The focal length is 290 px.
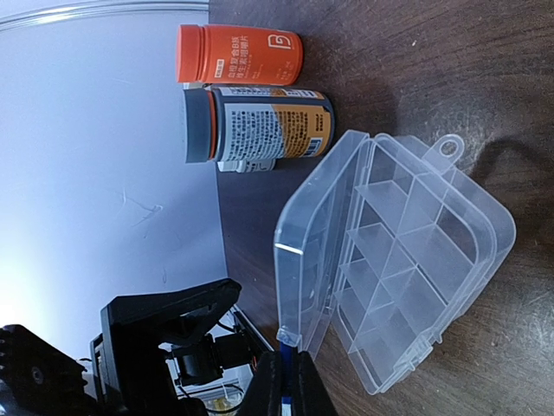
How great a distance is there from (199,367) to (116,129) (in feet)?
1.70

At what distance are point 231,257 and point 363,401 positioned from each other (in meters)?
0.41

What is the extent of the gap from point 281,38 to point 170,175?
18.80 inches

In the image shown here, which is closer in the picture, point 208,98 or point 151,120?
point 208,98

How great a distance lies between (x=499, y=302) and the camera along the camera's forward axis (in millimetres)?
105

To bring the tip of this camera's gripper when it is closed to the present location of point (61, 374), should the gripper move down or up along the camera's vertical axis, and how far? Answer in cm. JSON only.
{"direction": "down", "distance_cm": 2.4}

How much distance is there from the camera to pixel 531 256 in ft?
0.30

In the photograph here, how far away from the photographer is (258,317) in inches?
18.17

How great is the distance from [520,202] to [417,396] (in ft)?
0.46

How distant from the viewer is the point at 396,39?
14.2 cm

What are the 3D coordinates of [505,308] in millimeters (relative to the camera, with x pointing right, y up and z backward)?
(103, -47, -102)

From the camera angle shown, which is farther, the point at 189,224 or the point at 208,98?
the point at 189,224

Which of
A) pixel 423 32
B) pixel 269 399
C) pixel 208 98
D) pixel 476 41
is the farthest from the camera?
pixel 208 98

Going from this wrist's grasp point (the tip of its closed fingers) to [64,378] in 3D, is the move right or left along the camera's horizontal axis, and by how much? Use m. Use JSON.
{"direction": "left", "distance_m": 0.103}

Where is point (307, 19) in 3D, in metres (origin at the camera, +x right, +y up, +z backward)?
(0.023, 0.163, -0.221)

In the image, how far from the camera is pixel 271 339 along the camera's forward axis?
0.41 metres

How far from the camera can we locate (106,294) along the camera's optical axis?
573mm

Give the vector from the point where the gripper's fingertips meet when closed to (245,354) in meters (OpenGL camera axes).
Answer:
(-0.065, -0.207, -0.378)

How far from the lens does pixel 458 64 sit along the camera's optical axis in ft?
0.36

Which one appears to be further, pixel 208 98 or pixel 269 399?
pixel 208 98

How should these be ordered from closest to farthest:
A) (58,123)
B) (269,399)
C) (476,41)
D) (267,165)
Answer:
(269,399)
(476,41)
(267,165)
(58,123)

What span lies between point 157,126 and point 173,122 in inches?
1.48

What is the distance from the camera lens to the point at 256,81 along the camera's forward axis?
0.24 m

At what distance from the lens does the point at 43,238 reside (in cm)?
50.9

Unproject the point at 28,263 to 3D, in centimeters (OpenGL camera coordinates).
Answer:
(-58.4, -13.3, -49.2)

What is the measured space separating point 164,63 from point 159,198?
0.32m

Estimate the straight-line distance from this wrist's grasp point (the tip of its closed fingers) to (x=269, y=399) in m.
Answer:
0.03
